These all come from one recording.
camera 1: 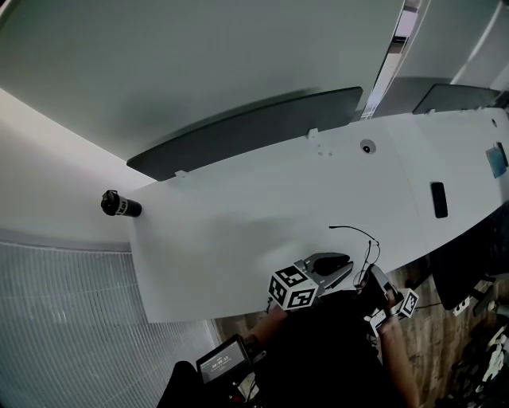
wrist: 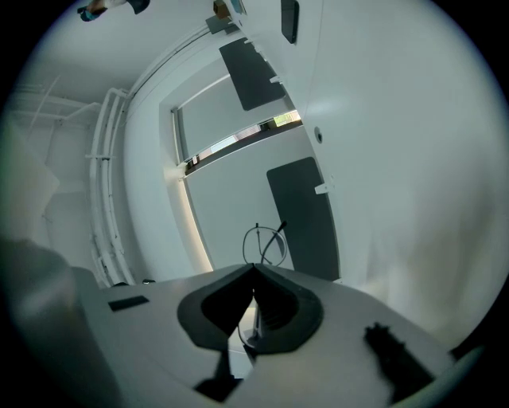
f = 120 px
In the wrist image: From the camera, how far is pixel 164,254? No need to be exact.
roughly 90cm
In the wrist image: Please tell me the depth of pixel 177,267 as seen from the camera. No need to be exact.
roughly 86cm
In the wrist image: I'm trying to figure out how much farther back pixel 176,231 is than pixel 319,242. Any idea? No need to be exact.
roughly 28cm
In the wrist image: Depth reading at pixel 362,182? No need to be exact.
roughly 22cm
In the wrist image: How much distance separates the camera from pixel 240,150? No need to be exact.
roughly 76cm
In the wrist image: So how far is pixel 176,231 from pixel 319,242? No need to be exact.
roughly 94cm
